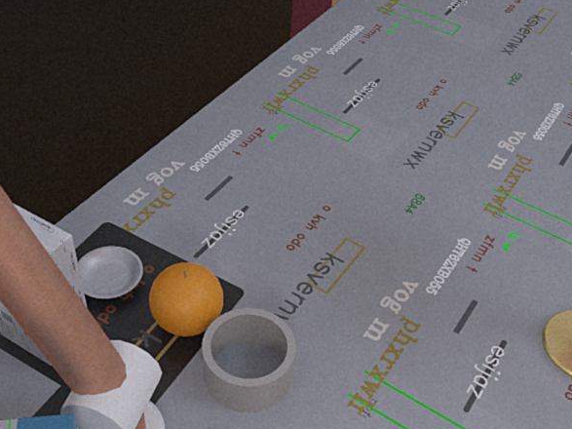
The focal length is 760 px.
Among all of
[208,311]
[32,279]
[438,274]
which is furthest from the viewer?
[438,274]

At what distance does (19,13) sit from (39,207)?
374 millimetres

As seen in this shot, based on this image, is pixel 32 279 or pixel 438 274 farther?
pixel 438 274

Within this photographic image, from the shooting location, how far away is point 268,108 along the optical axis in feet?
3.58

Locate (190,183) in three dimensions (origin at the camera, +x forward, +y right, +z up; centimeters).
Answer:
(97.0, -12.3, 3.9)

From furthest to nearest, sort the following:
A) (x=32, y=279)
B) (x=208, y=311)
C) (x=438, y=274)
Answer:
(x=438, y=274), (x=208, y=311), (x=32, y=279)

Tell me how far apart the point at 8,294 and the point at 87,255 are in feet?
1.05

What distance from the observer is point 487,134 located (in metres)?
1.08

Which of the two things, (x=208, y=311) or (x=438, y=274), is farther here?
(x=438, y=274)

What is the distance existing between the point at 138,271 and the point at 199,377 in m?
0.15

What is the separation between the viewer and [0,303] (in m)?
0.74

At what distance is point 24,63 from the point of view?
1.18 meters

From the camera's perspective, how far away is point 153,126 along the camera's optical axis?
61.27 inches

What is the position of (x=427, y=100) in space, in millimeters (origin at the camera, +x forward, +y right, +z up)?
(1125, 210, 169)

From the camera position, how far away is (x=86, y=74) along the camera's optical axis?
51.55 inches

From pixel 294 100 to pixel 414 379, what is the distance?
48.1 centimetres

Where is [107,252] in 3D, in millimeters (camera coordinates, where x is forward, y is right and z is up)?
(865, -205, -43)

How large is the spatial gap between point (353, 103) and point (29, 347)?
0.58 meters

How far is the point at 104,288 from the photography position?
838 mm

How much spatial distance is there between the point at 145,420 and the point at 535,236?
528 millimetres

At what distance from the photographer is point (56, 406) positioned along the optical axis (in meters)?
0.74

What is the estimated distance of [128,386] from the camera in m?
0.62
